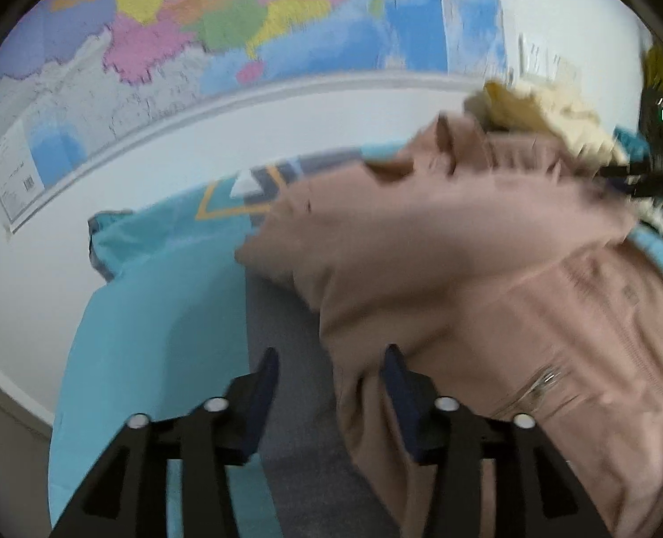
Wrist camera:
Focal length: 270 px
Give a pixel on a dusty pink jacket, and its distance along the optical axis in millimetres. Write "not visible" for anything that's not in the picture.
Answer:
x=484, y=290, 169 millimeters
